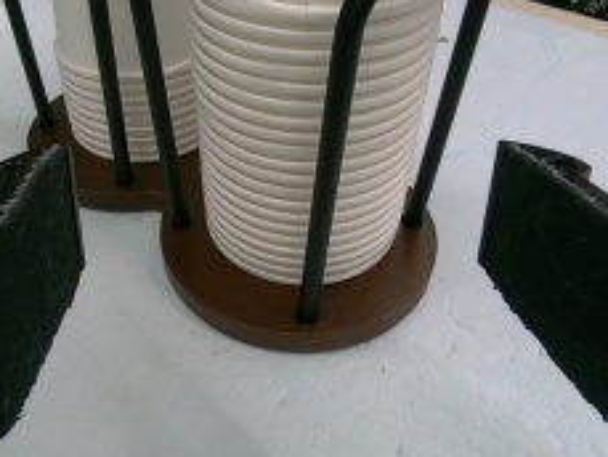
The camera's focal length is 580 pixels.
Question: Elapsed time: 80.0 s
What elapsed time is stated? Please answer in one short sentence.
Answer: The stated elapsed time is 80.0 seconds.

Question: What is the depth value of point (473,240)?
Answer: 0.25m

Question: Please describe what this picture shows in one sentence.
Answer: The picture shows two stacks of white cups standing in a holder with round brown bases and dark rods, placed on a pale surface between two dark gripper fingers.

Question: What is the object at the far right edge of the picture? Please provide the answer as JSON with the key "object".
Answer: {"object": "gripper finger"}

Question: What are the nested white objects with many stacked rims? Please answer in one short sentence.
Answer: They are stacked disposable cups.

